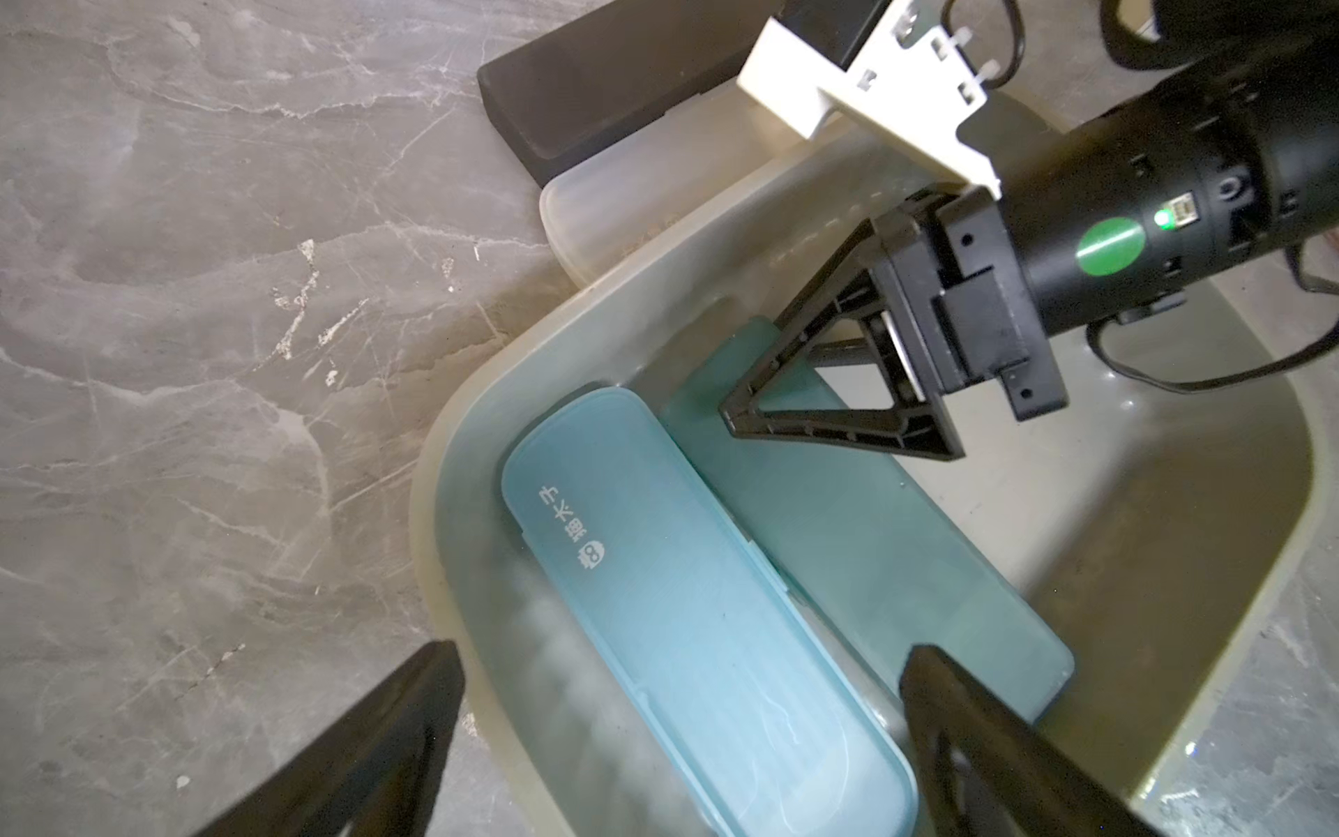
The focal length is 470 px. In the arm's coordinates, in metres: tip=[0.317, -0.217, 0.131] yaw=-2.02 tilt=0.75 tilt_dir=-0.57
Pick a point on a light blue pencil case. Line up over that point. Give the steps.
Light blue pencil case: pixel (783, 754)
Where the gripper would land: (644, 610)
Error right in the image: about 0.056 m
Error up in the image: about -0.051 m
Image right, in the arm's axes = (cos(yaw), sin(yaw)) = (cos(-2.02), sin(-2.02)) = (-0.434, -0.901)
Image up, in the arm's axes = (-sin(yaw), cos(yaw)) = (0.901, -0.434)
Move = error right * image right + error up * image up = 0.056 * (-0.434, -0.901) + (-0.051) * (0.901, -0.434) = (-0.070, -0.028) m
New position = tip + move = (0.317, -0.217) + (-0.070, -0.028) = (0.247, -0.245) m
Length of the move = sqrt((-0.070)^2 + (-0.028)^2) = 0.075 m
Lined up before the move (within 0.02 m)? 0.075 >= 0.02, so no
